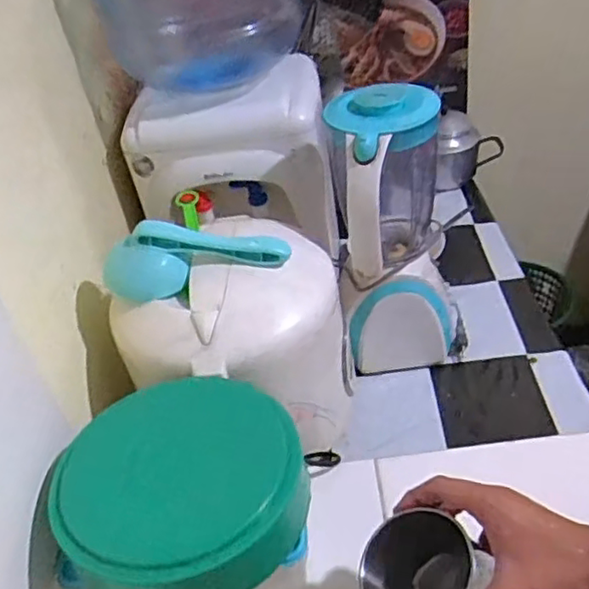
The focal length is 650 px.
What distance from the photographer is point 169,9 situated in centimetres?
91.8

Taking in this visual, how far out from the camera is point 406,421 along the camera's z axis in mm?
859

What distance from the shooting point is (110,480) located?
55.5 cm

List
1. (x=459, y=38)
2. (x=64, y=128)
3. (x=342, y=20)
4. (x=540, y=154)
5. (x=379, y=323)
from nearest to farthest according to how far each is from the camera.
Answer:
(x=64, y=128) → (x=379, y=323) → (x=342, y=20) → (x=459, y=38) → (x=540, y=154)

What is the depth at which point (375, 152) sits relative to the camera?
0.700 m

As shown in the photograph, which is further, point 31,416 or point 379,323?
point 379,323

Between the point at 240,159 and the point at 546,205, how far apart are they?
48.39 inches

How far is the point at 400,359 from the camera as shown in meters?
0.910

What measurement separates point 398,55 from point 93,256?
2.616 feet

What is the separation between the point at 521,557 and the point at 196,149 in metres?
0.651

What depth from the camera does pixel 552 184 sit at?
1.794 metres

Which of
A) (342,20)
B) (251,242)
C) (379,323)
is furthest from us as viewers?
(342,20)

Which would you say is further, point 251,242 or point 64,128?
point 64,128

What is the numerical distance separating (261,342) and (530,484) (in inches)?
12.70

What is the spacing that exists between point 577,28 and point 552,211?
1.831 feet

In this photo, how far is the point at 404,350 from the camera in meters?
0.897

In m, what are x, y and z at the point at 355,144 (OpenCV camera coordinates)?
(0.066, -0.162, 0.709)

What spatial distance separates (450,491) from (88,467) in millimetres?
302

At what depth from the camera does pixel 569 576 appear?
0.437m

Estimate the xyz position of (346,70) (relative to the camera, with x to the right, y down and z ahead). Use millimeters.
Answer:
(102, -439, 1291)

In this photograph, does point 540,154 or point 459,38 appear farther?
point 540,154

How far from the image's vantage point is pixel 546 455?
69.7cm

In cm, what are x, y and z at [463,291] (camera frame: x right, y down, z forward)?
(27.2, -0.5, 104.6)
